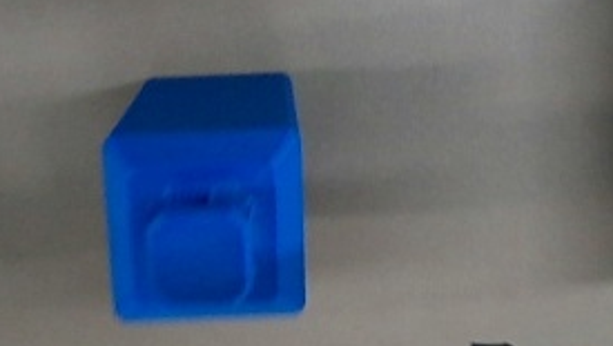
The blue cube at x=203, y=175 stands 7.8 centimetres high.
